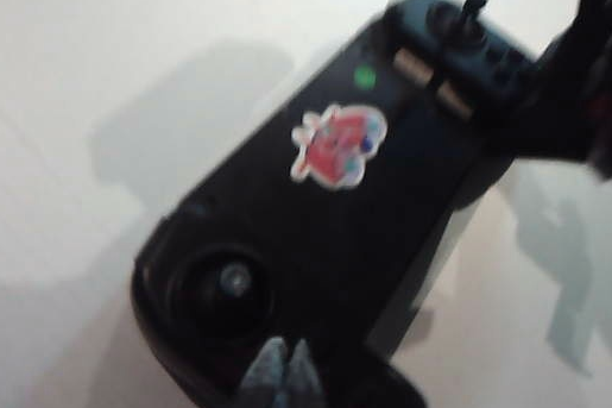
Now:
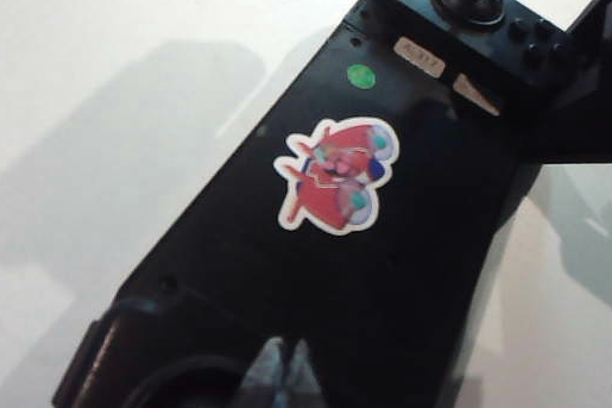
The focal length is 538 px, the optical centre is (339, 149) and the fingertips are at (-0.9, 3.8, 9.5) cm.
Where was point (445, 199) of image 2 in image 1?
[415, 173]
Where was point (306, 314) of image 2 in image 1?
[302, 237]
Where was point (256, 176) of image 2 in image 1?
[277, 139]
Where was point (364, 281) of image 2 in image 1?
[346, 222]
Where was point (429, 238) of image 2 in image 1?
[399, 199]
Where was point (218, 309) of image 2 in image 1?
[243, 222]
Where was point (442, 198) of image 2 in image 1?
[414, 172]
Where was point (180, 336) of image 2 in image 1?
[218, 232]
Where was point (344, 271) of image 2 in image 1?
[332, 213]
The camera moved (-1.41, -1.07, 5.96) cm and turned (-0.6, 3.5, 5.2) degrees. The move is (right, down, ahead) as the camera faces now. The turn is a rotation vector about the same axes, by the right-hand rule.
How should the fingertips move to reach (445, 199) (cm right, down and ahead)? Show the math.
Same point in image 1: (415, 173)
Lens distortion: small
Without the rotation = (415, 173) rotated by (0.6, -3.5, -5.2) degrees = (383, 162)
Parallax in x = 383 - 445 = -62 px
Pixels from centre = 383 - 339 = 44 px
Depth = (focal length × move right - pixels from centre × move ahead) / parallax = (538 × (-1.41) - 44 × 5.96) / (-62) = (-758.58 - 262.24) / (-62) = -1020.82 / (-62) = 16.5 cm
Right of the camera = (x - centre x) × depth / focal length = (445 - 339) × 16.5 / 538 = 3.3 cm
Down from the camera = (y - centre y) × depth / focal length = (199 - 149) × 16.5 / 538 = 1.5 cm
Offset = (right, down, depth) - fingertips = (3.3, 1.5, 16.5) - (-0.9, 3.8, 9.5) = (4.2, -2.3, 7.0) cm
If I closed now, would that point be between the fingertips? no
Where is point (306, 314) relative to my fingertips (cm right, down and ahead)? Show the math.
Same point in image 1: (302, 237)
Lens distortion: small
Without the rotation = (302, 237) rotated by (0.6, -3.5, -5.2) degrees = (277, 236)
Parallax in y = 236 - 314 = -78 px
Pixels from centre = 236 - 149 = 87 px
Depth = (focal length × move down - pixels from centre × move ahead) / parallax = (538 × (-1.07) - 87 × 5.96) / (-78) = (-575.66 - 518.52) / (-78) = -1094.18 / (-78) = 14.0 cm
Right of the camera = (x - centre x) × depth / focal length = (306 - 339) × 14.0 / 538 = -0.9 cm
Down from the camera = (y - centre y) × depth / focal length = (314 - 149) × 14.0 / 538 = 4.3 cm
Offset = (right, down, depth) - fingertips = (-0.9, 4.3, 14.0) - (-0.9, 3.8, 9.5) = (0.0, 0.5, 4.5) cm
If I closed now, would that point be between the fingertips? no
